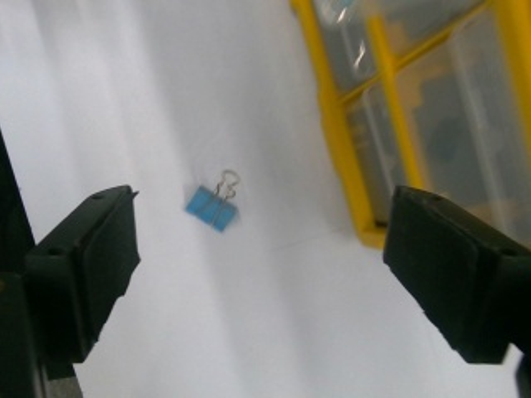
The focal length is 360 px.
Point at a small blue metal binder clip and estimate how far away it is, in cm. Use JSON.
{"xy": [209, 206], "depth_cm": 34.6}
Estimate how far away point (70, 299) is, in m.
0.07
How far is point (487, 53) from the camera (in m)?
0.17
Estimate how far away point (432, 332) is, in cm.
37.6
